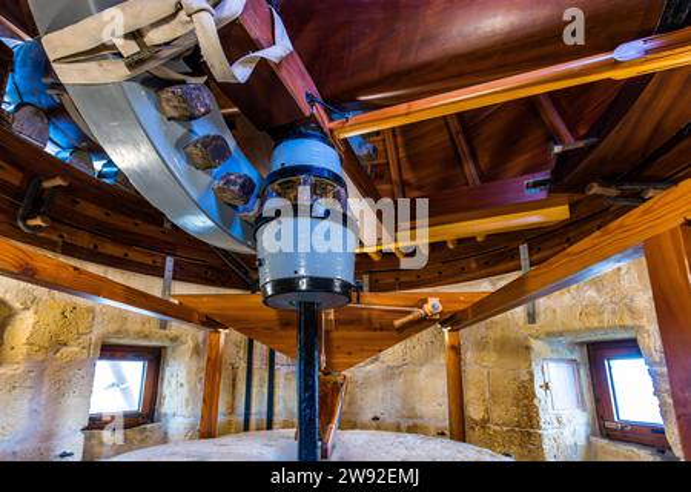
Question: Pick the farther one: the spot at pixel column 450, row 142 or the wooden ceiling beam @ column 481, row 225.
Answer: the spot at pixel column 450, row 142

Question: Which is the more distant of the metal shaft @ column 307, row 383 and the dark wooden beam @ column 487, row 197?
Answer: the dark wooden beam

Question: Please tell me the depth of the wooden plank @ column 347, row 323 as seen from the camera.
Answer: approximately 2.86 m

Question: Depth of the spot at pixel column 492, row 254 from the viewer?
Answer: approximately 3.93 m

